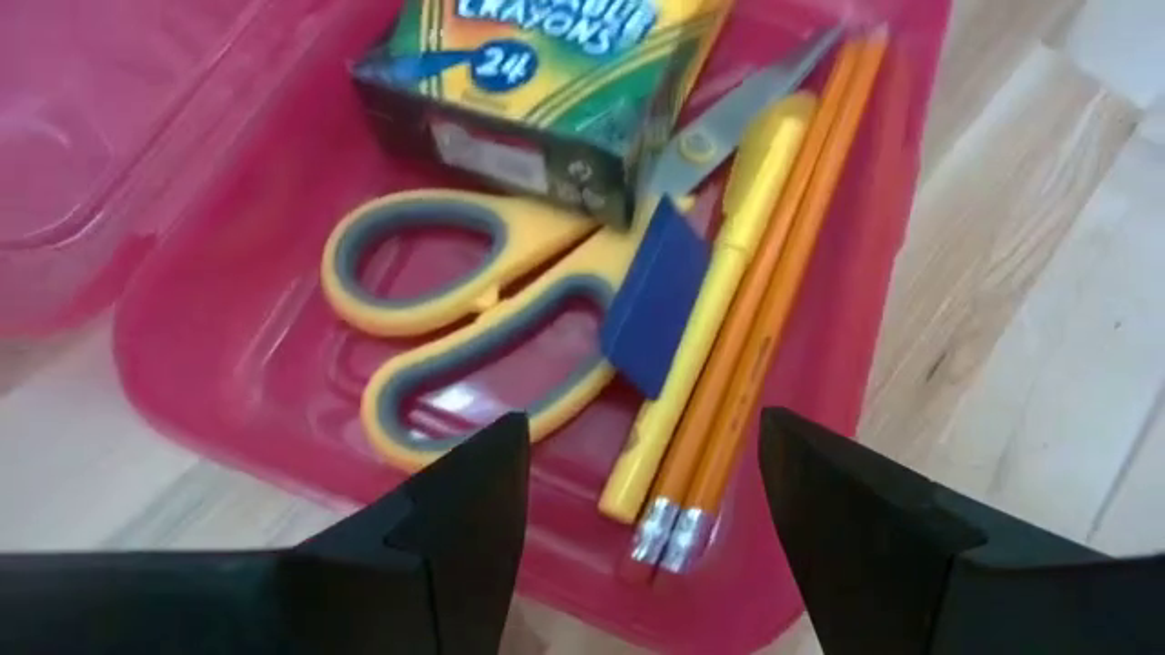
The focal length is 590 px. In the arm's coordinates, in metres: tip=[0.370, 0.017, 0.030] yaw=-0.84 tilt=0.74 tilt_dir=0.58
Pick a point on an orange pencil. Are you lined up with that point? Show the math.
Orange pencil: pixel (705, 493)
Going straight down, the gripper lands at: (618, 460)
Gap right in the picture ≈ 0.021 m
Gap up in the picture ≈ -0.007 m
Picture right, in the arm's axes = (cos(yaw), sin(yaw)) = (cos(-0.84), sin(-0.84)) = (0.667, -0.745)
Picture up, in the arm's axes = (-sin(yaw), cos(yaw)) = (0.745, 0.667)
Move = gap right × picture right + gap up × picture up = 0.021 × (0.667, -0.745) + (-0.007) × (0.745, 0.667) = (0.009, -0.020) m
New position = tip + move = (0.370, 0.017) + (0.009, -0.020) = (0.379, -0.003) m
Length of the move = √(0.009² + (-0.020)²) = 0.022 m
Lined up (within 0.02 m)? 0.022 ≥ 0.02, so no
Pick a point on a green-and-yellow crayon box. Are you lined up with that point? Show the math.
Green-and-yellow crayon box: pixel (532, 90)
Going straight down, the gripper lands at: (618, 460)
Gap right in the picture ≈ -0.023 m
Gap up in the picture ≈ 0.081 m
Picture right, in the arm's axes = (cos(yaw), sin(yaw)) = (cos(-0.84), sin(-0.84)) = (0.667, -0.745)
Picture up, in the arm's axes = (-sin(yaw), cos(yaw)) = (0.745, 0.667)
Move = gap right × picture right + gap up × picture up = -0.023 × (0.667, -0.745) + 0.081 × (0.745, 0.667) = (0.045, 0.071) m
New position = tip + move = (0.370, 0.017) + (0.045, 0.071) = (0.415, 0.088) m
Length of the move = √(0.045² + 0.071²) = 0.084 m
Lined up (within 0.02 m)? 0.084 ≥ 0.02, so no
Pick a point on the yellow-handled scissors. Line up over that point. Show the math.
Yellow-handled scissors: pixel (532, 230)
Going straight down, the gripper lands at: (618, 460)
Gap right in the picture ≈ -0.021 m
Gap up in the picture ≈ 0.059 m
Picture right, in the arm's axes = (cos(yaw), sin(yaw)) = (cos(-0.84), sin(-0.84)) = (0.667, -0.745)
Picture up, in the arm's axes = (-sin(yaw), cos(yaw)) = (0.745, 0.667)
Move = gap right × picture right + gap up × picture up = -0.021 × (0.667, -0.745) + 0.059 × (0.745, 0.667) = (0.030, 0.055) m
New position = tip + move = (0.370, 0.017) + (0.030, 0.055) = (0.400, 0.072) m
Length of the move = √(0.030² + 0.055²) = 0.063 m
Lined up already (within 0.02 m)? 0.063 ≥ 0.02, so no
